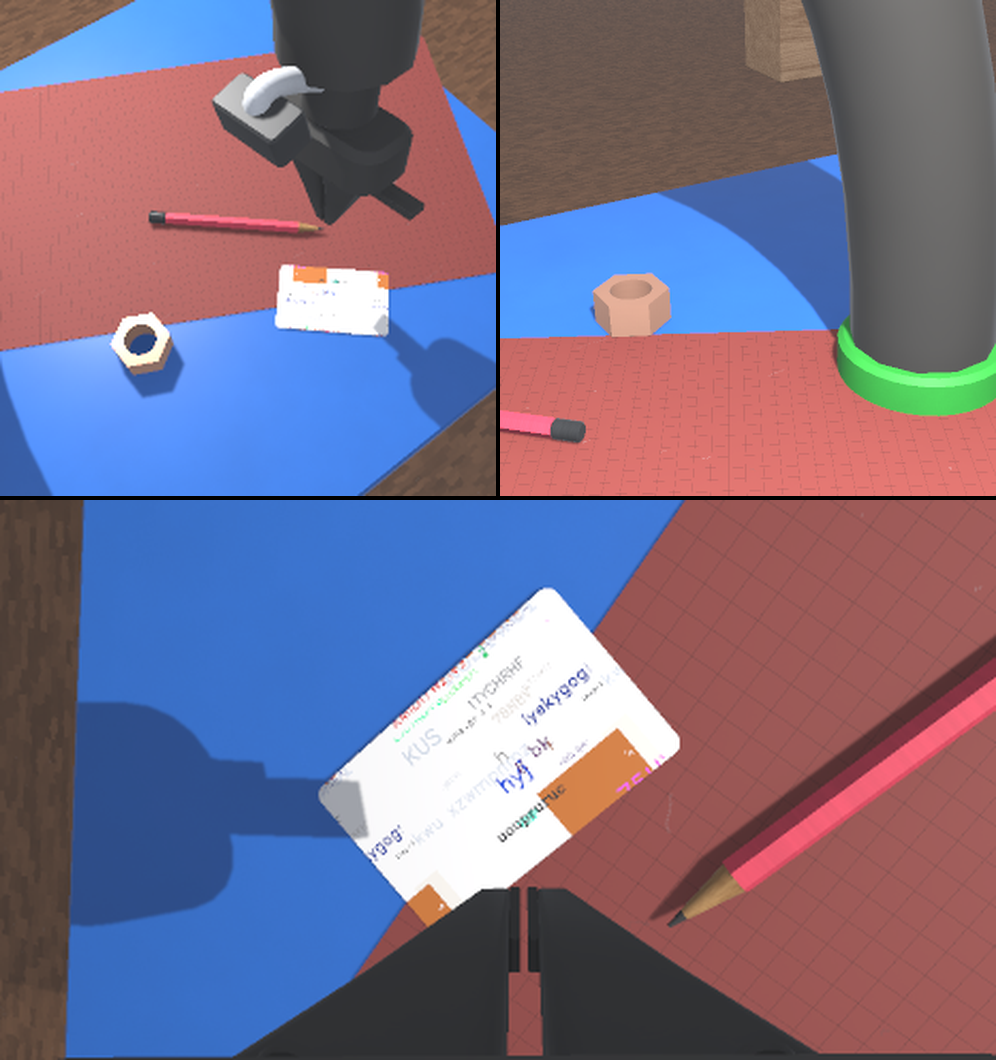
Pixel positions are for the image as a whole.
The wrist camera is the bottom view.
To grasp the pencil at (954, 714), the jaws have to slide right.
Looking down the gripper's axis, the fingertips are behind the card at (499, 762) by 92 mm.
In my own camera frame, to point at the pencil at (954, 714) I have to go up.
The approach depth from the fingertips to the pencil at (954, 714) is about 71 mm.
